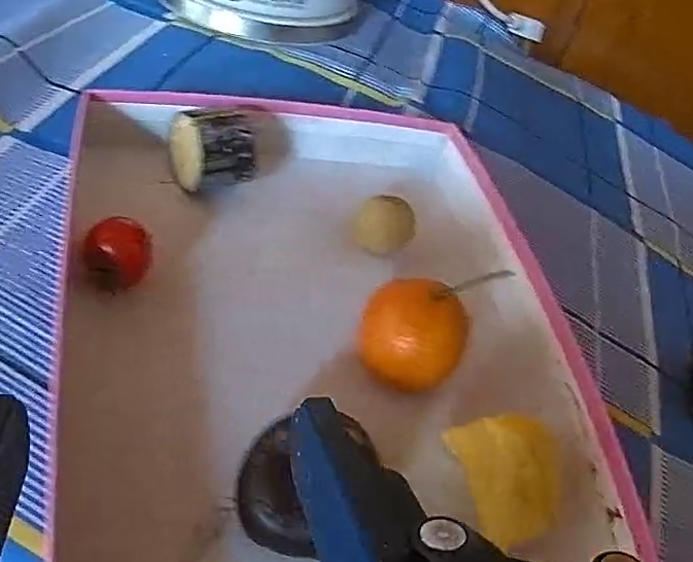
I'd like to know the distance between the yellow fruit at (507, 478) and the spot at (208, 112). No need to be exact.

185 millimetres

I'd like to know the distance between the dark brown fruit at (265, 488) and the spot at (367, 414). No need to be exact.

63 millimetres

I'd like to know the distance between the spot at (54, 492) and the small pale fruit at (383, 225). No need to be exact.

173 millimetres

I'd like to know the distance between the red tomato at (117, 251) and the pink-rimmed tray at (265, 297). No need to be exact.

61 millimetres

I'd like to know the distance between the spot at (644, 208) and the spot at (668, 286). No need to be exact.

75 millimetres

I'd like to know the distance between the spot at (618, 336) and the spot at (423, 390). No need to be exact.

142 millimetres

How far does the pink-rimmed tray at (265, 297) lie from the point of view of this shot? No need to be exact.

244 millimetres

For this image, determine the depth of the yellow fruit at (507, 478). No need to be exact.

193 millimetres

